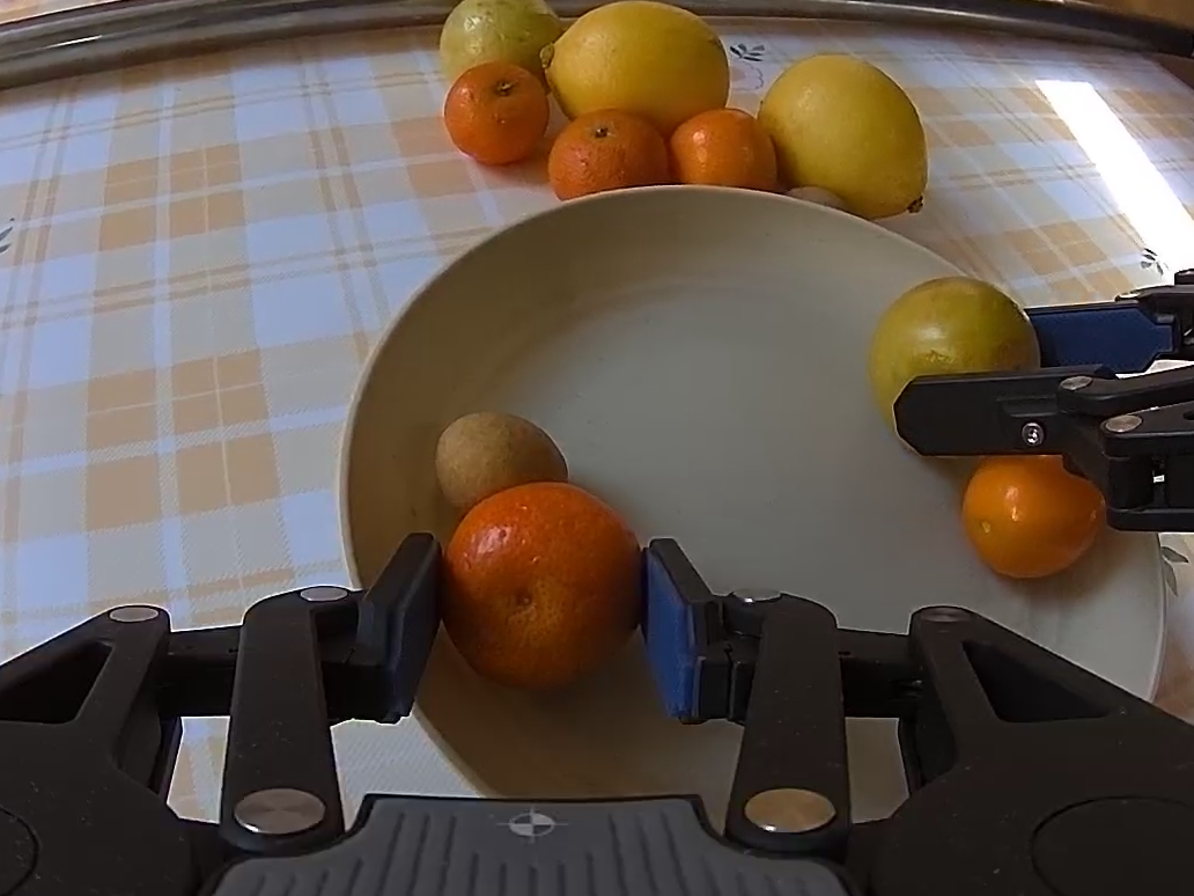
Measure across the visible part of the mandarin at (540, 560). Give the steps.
Real size ≈ 3.6 cm
Endpoints: (540, 483), (540, 689)
Size in pixels = 689 − 483 = 206 px
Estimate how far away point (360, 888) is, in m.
0.052
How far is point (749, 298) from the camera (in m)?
0.246
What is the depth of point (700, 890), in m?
0.052
